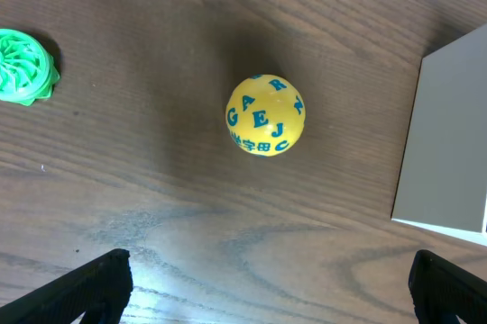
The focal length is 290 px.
Which way, left or right in the image, would the green ridged round toy be shoved if the ball were pushed straight into it? Format: JSON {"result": "left"}
The ball is not as close as the green ridged round toy to which side edge of the photo, left or right? Format: JSON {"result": "left"}
